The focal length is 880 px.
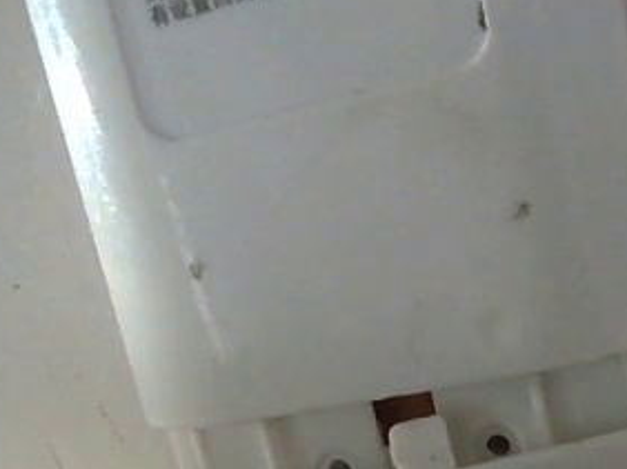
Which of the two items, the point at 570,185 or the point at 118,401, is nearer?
the point at 570,185

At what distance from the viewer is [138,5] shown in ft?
0.259

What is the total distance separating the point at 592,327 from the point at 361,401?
0.070 feet

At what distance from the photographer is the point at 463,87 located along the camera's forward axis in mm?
71

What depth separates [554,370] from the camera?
0.072m

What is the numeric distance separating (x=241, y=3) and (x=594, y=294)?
0.038 m

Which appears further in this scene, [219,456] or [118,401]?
[118,401]

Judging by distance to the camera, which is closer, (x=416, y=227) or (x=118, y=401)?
(x=416, y=227)

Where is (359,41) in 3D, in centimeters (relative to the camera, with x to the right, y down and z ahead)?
(0.4, -1.6, 7.3)

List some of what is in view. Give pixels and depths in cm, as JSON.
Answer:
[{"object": "batteries", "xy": [405, 412], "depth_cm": 7.9}]

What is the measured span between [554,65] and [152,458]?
0.065 m

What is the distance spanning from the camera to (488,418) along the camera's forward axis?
75 millimetres

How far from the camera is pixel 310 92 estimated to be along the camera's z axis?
75mm

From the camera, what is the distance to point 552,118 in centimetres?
7.0

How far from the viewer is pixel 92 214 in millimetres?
86

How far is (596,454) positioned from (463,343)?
15 mm

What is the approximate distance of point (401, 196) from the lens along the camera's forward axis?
74 millimetres

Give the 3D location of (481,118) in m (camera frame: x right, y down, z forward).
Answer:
(0.014, -0.009, 0.071)
